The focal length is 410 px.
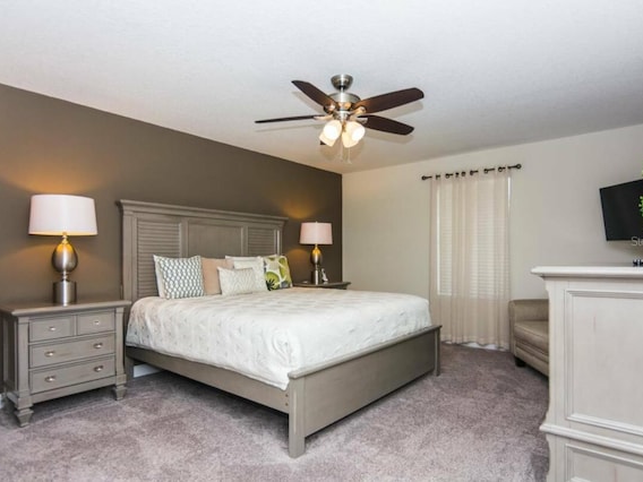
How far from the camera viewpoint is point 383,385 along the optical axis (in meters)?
3.10

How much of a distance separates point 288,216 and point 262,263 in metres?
1.21

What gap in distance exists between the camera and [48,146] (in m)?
3.41

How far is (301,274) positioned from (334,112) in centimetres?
334

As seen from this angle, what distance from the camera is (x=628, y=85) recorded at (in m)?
3.13

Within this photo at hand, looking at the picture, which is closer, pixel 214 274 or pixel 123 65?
pixel 123 65

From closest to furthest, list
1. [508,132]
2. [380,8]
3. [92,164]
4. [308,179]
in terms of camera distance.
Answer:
[380,8], [92,164], [508,132], [308,179]

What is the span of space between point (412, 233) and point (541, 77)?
302cm

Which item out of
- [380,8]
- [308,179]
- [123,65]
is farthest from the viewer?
[308,179]

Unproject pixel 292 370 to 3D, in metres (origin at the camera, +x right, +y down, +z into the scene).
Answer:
(-0.17, 0.77, 2.40)

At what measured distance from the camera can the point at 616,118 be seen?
3872mm

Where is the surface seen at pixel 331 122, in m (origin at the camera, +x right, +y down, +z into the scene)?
(0.07, -0.80, 2.74)

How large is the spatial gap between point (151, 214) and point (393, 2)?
292 centimetres

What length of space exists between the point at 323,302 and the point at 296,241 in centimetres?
248

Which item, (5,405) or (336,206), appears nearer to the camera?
(5,405)

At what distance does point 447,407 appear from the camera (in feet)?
10.1

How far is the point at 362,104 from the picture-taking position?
2662 millimetres

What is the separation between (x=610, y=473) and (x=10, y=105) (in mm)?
4458

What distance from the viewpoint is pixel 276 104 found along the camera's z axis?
3.53 meters

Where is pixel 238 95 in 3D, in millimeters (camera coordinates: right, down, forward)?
(-685, -1199, 3356)

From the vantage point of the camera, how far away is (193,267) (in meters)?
3.92

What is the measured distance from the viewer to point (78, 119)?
3583mm
